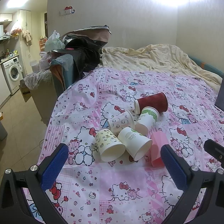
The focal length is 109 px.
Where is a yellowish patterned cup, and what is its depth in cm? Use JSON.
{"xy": [108, 146], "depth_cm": 24.8}
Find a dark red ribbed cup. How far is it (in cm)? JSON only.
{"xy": [152, 104], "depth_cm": 40.6}
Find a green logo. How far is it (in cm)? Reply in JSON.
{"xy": [135, 143], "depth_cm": 26.1}
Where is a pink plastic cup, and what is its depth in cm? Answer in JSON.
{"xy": [158, 150], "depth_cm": 25.8}
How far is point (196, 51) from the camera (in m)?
1.004
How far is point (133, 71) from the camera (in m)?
0.886
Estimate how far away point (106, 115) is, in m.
0.420
